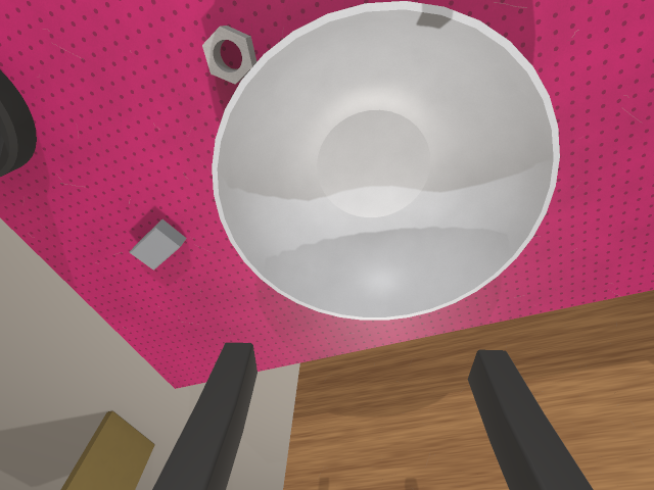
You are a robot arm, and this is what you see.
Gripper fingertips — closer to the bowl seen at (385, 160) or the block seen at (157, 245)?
bowl
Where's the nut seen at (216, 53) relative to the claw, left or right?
left
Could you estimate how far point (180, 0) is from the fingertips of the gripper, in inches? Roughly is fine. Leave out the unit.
9
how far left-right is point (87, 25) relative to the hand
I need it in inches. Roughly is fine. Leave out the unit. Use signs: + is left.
+6
